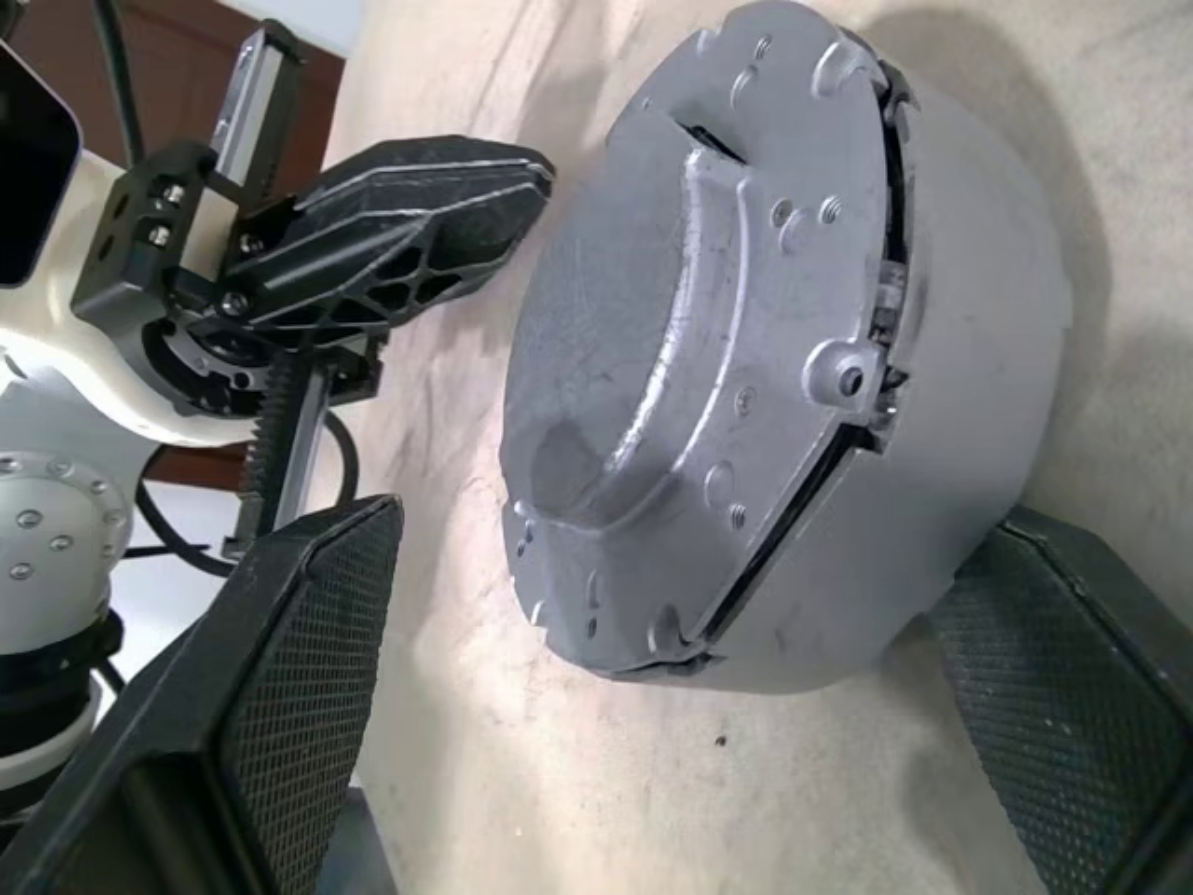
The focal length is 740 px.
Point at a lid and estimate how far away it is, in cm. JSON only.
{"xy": [707, 353], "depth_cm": 8.3}
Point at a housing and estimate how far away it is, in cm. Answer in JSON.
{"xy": [931, 506], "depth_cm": 7.9}
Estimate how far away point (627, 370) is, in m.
0.093
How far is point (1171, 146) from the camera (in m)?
0.085
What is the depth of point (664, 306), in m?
0.086
